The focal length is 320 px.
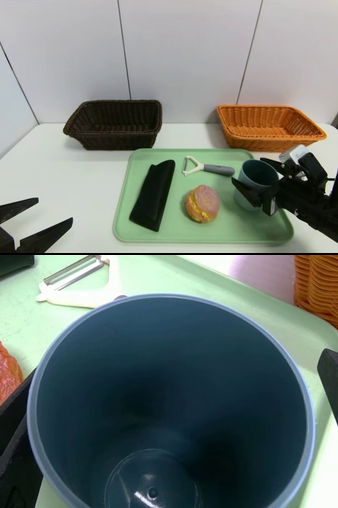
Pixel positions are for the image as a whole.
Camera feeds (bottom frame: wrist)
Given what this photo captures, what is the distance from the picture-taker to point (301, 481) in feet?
0.23

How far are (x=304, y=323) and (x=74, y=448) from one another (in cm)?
19.8

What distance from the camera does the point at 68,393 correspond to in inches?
4.01

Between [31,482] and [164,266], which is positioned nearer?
[31,482]

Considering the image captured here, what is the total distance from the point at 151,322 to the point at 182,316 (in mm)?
11

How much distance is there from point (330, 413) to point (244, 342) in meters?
0.13

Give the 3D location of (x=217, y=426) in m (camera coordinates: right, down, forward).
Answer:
(0.020, 0.019, 0.134)

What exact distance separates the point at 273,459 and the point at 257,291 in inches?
7.30

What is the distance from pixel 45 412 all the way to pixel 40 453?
1.6cm

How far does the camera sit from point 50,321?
226mm

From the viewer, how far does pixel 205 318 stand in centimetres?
10.4

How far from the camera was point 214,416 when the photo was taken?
0.13m

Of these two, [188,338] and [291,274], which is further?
[291,274]

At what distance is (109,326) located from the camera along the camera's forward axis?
0.331 feet

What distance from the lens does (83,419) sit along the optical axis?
0.12 meters

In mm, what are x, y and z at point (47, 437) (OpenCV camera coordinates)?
(-28, 13, 76)

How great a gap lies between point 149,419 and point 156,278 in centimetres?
14.7

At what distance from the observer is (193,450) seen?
0.16 m

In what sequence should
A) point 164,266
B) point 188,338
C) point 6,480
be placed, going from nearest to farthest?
point 6,480
point 188,338
point 164,266

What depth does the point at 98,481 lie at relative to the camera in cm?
15.7

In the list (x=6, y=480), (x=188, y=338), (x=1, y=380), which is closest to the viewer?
(x=6, y=480)

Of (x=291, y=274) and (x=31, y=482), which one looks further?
(x=291, y=274)

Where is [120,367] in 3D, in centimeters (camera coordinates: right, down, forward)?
(-1.8, -0.5, 12.0)
